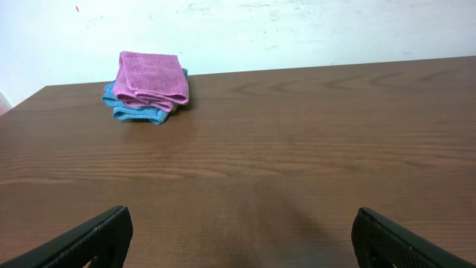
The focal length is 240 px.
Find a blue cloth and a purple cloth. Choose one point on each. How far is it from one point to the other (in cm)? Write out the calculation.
Blue cloth: pixel (124, 112), depth ≈ 43.5 cm
Purple cloth: pixel (151, 85), depth ≈ 41.8 cm
Gap across the image ≈ 7.2 cm
Depth gap = 43.5 − 41.8 = 1.7 cm
Distance = √(gap across the image² + depth gap²) = √(7.2² + 1.7²) = 7.4 cm
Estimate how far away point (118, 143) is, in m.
0.41
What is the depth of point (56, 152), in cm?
41.0
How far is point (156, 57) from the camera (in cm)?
47.6
